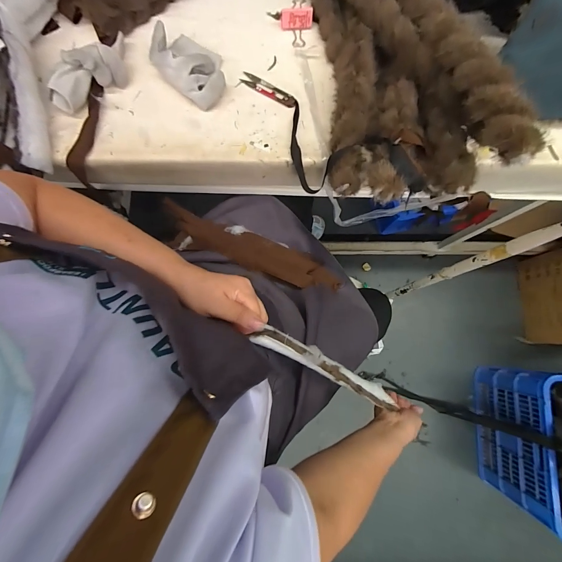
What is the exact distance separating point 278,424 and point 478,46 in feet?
1.730

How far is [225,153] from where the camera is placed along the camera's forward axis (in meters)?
0.450

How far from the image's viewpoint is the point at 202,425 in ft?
0.600

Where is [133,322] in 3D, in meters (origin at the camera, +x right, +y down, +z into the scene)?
(-0.120, 0.034, 0.236)

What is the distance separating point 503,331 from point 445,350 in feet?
0.739

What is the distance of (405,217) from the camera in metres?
1.042

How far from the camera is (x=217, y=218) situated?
0.554 m

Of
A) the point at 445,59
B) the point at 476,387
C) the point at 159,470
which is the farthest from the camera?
the point at 476,387

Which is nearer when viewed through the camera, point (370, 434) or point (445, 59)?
point (445, 59)

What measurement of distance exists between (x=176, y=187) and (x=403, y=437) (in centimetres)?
58.1

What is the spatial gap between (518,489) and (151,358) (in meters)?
1.228

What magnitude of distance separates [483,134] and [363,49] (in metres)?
0.212

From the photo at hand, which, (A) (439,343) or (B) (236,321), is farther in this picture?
(A) (439,343)

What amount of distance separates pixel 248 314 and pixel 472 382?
119.5cm

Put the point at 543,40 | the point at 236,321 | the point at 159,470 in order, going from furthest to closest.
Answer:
the point at 543,40, the point at 236,321, the point at 159,470

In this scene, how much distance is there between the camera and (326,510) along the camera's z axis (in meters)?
0.305

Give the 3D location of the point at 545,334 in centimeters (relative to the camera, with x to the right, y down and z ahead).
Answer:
(94.1, 19.1, 103.2)

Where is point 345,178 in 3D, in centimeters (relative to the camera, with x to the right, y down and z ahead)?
(9.1, -14.4, 40.8)

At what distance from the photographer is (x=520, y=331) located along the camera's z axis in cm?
112.1

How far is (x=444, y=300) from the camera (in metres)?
1.207

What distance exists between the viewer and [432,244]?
1095 mm

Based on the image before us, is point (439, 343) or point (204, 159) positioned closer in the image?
point (204, 159)

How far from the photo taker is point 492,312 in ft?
3.807
